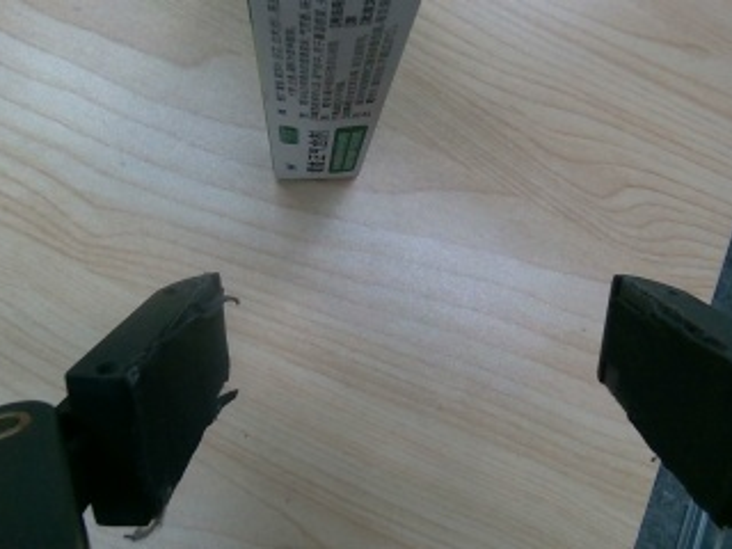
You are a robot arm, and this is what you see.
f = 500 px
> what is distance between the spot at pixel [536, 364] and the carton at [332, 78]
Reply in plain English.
My estimate is 4.7 inches.
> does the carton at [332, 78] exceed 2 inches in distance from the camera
Yes.
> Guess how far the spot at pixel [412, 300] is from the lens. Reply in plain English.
The spot at pixel [412, 300] sits about 6.6 inches away.
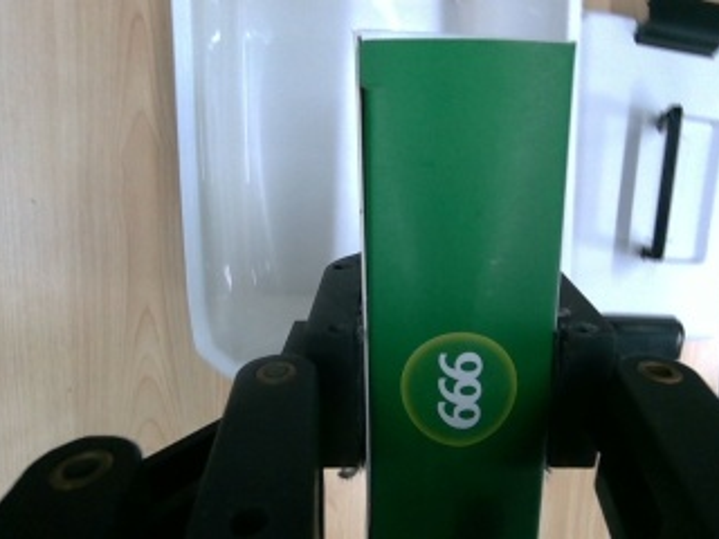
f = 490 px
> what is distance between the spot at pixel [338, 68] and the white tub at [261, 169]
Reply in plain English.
My estimate is 3.3 inches.
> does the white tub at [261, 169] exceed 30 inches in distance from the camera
No.
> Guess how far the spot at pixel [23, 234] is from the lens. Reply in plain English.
The spot at pixel [23, 234] sits about 12.5 inches away.
